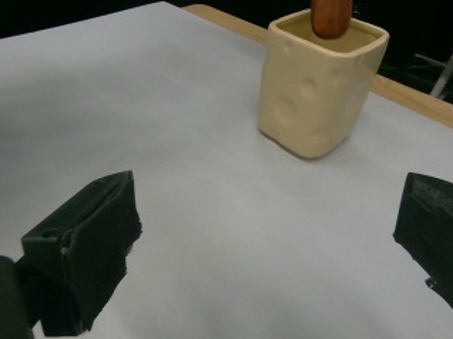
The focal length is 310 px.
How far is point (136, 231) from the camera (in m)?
0.089
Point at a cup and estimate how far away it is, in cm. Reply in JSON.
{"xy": [319, 70], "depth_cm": 23.7}
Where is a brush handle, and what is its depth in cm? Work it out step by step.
Location: (334, 14)
Endpoints: (311, 19), (349, 19)
Size in the image = 349 - 311 = 38 px
True size ≈ 2.9 cm
Distance = focal length × true size / size in the image = 310 × 2.9 / 38 = 23.7 cm
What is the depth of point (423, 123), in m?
0.362
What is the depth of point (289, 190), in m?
0.277
